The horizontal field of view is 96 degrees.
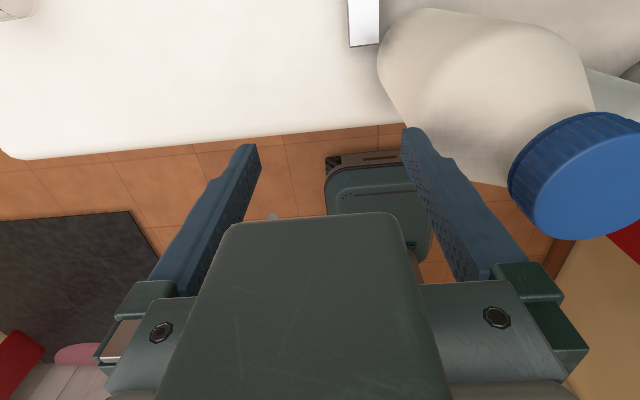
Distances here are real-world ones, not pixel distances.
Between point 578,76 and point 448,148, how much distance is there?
0.06 m

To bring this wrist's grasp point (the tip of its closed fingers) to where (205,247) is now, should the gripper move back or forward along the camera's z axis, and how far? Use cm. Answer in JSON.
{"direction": "back", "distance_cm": 6.9}

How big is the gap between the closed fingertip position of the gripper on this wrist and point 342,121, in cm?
20.6

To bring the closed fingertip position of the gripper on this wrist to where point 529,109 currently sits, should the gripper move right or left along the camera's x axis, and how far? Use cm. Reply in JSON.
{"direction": "right", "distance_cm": 8.3}

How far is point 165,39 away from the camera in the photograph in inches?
12.13

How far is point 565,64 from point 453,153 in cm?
5.9

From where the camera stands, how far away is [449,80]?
150mm

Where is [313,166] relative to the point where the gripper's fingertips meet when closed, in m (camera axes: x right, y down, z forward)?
(-0.036, -0.130, 1.207)

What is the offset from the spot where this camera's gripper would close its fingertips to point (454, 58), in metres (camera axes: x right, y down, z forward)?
(0.065, -0.045, -0.015)

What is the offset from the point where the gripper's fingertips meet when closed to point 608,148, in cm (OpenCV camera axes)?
(8.7, 1.3, -7.4)

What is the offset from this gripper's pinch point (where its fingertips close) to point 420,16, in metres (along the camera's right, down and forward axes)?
(0.081, -0.127, 0.081)

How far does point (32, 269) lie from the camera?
5.956 ft

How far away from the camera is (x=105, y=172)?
1.42 m

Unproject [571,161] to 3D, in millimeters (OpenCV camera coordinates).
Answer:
(83, -13, 95)

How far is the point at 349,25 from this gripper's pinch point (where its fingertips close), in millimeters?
169

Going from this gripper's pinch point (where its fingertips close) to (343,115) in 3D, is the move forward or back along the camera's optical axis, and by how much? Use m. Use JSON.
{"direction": "forward", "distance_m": 0.186}

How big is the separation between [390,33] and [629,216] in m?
0.24

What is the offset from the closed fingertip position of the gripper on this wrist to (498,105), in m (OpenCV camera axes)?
(0.075, -0.013, -0.036)

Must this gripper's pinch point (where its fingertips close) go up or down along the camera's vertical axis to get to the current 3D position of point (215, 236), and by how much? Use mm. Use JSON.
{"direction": "down", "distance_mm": 42}

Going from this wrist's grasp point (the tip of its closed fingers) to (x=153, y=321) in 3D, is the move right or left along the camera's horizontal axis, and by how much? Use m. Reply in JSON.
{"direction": "left", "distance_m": 0.041}
